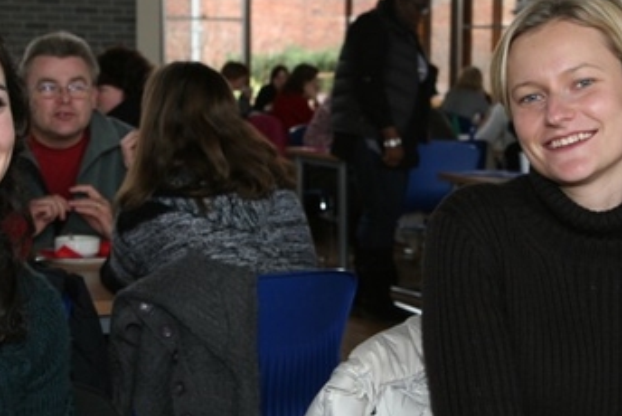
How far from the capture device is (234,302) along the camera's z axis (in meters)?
2.45

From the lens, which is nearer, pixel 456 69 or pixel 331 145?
pixel 331 145

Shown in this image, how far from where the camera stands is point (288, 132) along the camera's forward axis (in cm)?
876

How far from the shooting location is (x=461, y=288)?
1.76 metres

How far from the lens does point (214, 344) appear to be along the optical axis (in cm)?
242

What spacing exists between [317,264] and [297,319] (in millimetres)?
472

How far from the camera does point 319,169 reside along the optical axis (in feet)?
25.4

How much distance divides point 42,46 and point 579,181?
7.91 feet

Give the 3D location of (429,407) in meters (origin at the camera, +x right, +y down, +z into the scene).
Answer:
(0.19, 0.31, 1.74)

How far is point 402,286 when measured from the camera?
7.14m

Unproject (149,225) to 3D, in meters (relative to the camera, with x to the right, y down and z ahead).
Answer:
(-0.41, 0.04, 2.81)

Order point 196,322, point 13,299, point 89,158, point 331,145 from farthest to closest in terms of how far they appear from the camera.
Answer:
1. point 331,145
2. point 89,158
3. point 196,322
4. point 13,299

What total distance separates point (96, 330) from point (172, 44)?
821 cm

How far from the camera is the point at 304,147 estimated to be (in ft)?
25.6

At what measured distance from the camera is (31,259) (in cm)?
251

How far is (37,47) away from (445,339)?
7.89 ft

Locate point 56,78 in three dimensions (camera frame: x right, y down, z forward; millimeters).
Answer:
(-821, -418, 3619)

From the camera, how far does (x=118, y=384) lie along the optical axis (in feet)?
8.25

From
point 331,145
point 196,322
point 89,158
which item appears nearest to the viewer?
point 196,322

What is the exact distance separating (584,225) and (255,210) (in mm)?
1241

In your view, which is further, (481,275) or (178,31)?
(178,31)

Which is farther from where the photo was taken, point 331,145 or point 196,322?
point 331,145

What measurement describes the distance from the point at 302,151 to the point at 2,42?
19.3 ft
